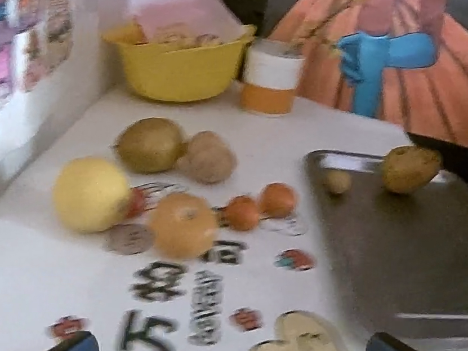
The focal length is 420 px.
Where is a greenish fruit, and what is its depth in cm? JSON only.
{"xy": [151, 145], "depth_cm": 37.3}
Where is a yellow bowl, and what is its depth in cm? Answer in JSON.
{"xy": [181, 69], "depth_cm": 52.0}
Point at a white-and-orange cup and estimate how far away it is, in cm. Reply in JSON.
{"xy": [270, 80], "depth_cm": 56.4}
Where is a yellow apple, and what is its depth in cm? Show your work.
Pixel: (90, 194)
Edges: (91, 156), (91, 234)
Apparent size = 234 − 156 = 78 px
Real size ≈ 5.7 cm
Depth = focal length × real size ÷ apparent size = 420 × 5.7 ÷ 78 = 30.7 cm
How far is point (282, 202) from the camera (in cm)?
35.9
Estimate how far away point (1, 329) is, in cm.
21.6
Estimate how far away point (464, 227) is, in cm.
39.8
